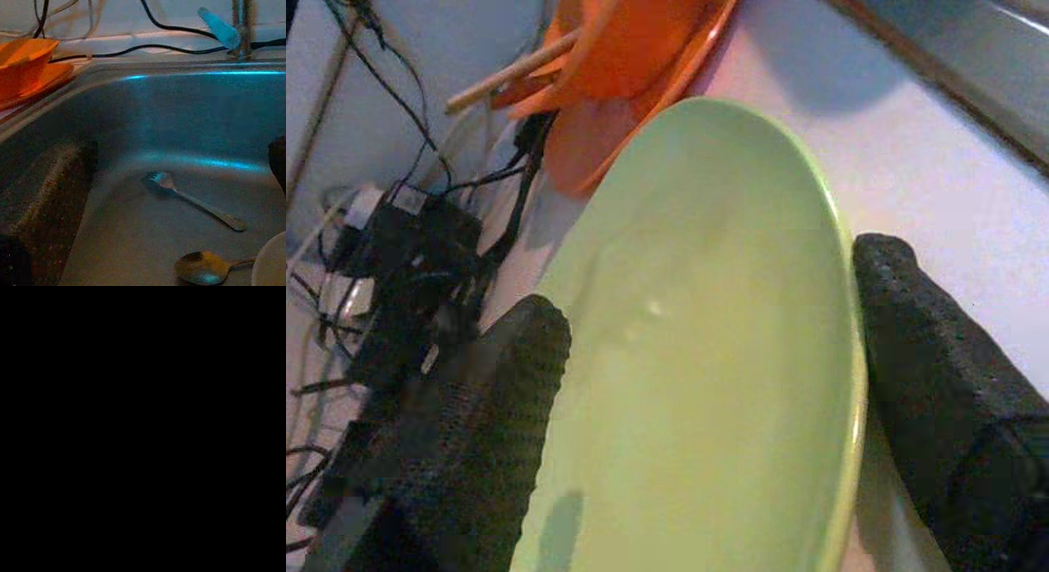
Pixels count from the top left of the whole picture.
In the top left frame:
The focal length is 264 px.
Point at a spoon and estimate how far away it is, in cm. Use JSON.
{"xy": [205, 267], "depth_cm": 31.8}
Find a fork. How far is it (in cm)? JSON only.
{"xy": [166, 181], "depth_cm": 44.2}
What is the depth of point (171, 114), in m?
0.442
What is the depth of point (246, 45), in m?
0.397
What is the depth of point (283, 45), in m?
0.422
